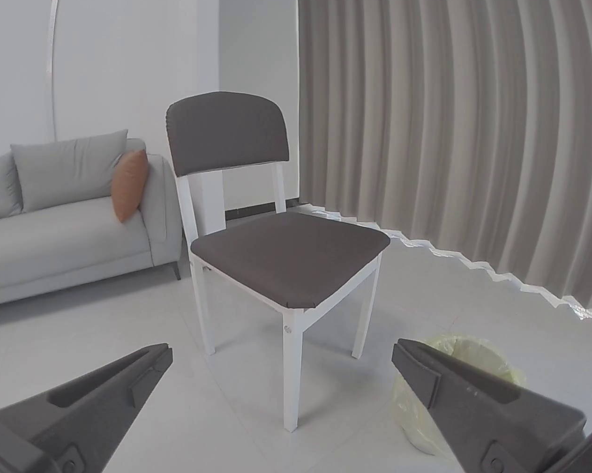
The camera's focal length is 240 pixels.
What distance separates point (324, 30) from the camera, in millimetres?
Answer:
1739 millimetres.
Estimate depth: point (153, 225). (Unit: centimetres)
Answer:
100.4 centimetres.
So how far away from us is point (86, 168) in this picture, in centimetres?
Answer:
90.1 centimetres.
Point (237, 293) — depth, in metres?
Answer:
1.070 metres.
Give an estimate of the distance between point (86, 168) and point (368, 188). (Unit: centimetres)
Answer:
187.2 centimetres.
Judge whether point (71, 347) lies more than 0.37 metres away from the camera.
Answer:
Yes.
